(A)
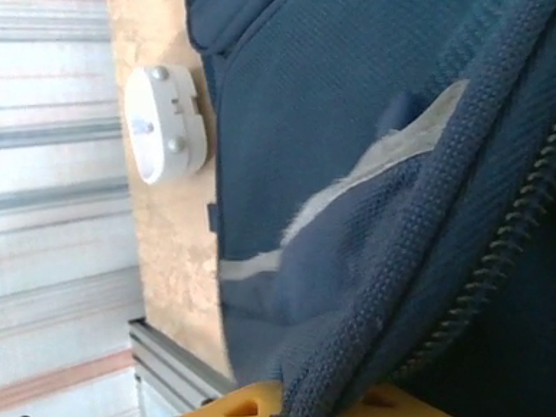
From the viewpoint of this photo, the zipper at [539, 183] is 7 centimeters away.
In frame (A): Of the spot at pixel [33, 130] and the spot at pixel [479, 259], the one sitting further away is the spot at pixel [33, 130].
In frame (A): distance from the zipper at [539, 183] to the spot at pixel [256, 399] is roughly 5 centimeters
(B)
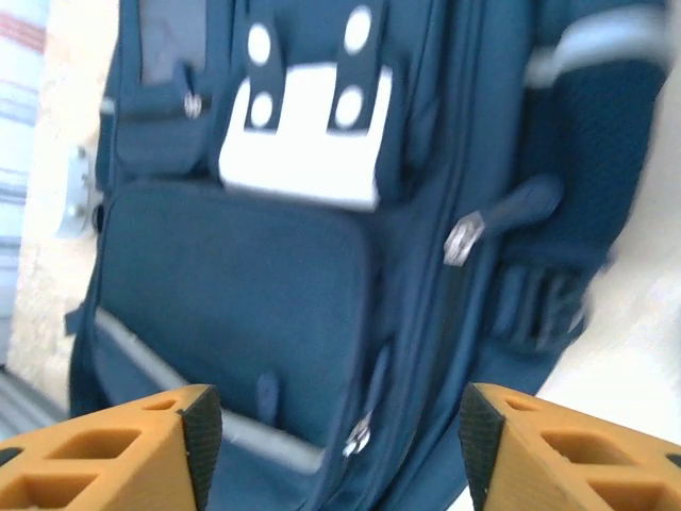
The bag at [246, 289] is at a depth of 21 centimeters.
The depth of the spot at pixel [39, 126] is 54 centimeters.
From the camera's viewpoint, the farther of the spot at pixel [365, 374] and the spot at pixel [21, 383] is the spot at pixel [21, 383].
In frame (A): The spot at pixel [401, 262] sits 7 centimeters from the camera.
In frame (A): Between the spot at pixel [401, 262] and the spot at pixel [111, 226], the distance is 68 centimeters.
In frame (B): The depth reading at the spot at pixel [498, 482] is 7 centimeters.
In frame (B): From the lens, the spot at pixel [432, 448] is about 18 centimeters away.
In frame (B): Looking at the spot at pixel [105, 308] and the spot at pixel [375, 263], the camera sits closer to the spot at pixel [375, 263].
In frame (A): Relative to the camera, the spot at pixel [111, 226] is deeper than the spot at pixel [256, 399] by 63 centimeters.
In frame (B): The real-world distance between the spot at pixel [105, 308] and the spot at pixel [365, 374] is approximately 23 centimeters.
